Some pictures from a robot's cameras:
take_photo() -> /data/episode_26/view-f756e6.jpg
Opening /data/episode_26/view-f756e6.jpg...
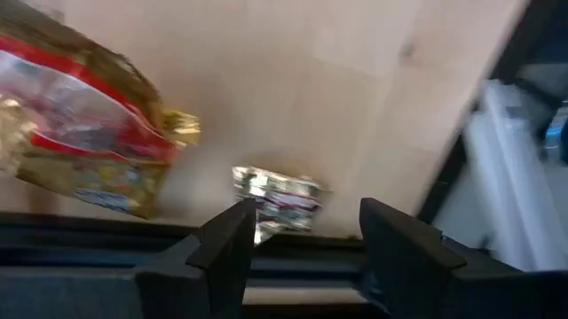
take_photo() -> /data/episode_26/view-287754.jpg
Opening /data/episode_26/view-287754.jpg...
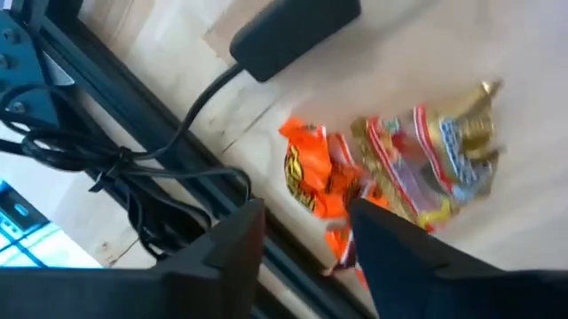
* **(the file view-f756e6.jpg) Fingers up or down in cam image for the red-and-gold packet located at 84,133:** up
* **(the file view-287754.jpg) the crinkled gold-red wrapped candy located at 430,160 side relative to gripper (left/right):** right
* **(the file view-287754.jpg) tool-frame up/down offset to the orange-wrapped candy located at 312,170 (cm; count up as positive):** +0.1
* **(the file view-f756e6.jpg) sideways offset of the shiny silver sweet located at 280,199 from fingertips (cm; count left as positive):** +1.3
